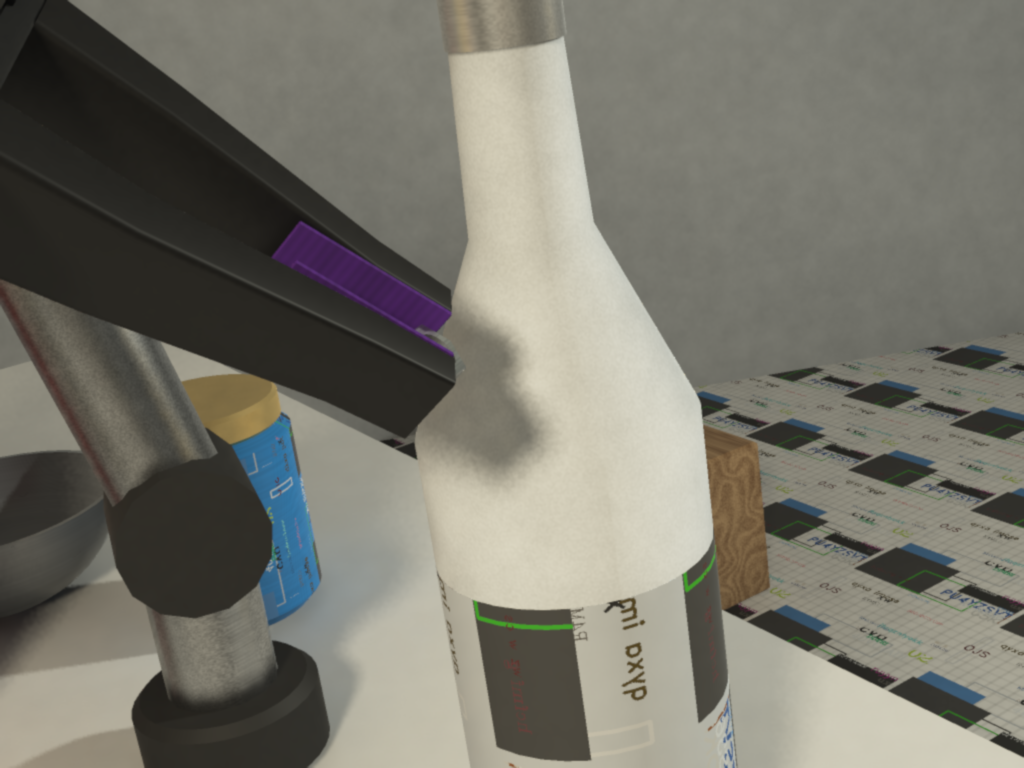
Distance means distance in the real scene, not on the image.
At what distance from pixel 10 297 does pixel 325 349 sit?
0.893 feet

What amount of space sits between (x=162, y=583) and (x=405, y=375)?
0.28 metres

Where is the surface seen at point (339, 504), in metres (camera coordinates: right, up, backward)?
(-0.102, -0.071, -0.817)

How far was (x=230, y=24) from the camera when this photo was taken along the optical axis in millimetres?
2933

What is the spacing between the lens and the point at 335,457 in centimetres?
89.3

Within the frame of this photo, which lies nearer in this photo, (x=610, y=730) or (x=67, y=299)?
(x=67, y=299)

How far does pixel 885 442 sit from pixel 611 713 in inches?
101.95

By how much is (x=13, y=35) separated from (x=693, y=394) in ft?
0.62

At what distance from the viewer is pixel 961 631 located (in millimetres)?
2110

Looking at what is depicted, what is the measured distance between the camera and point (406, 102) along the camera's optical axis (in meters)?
3.02

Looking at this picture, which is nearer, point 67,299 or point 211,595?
point 67,299

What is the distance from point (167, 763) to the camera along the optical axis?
0.54m

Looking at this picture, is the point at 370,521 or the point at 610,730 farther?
the point at 370,521

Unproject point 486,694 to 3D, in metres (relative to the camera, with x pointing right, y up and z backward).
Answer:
(-0.007, -0.081, -0.364)

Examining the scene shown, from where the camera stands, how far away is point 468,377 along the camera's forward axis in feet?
1.12

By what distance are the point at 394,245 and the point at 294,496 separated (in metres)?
2.47

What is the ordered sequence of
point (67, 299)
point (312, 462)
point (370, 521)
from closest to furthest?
point (67, 299) → point (370, 521) → point (312, 462)

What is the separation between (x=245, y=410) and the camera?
0.65 m

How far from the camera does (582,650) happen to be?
0.35 meters

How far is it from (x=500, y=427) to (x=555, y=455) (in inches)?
0.60

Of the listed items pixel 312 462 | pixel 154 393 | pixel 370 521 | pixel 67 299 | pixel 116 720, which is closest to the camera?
pixel 67 299

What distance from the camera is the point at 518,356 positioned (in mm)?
334

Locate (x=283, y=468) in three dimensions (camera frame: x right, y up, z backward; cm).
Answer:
(-11.1, -4.1, -67.2)
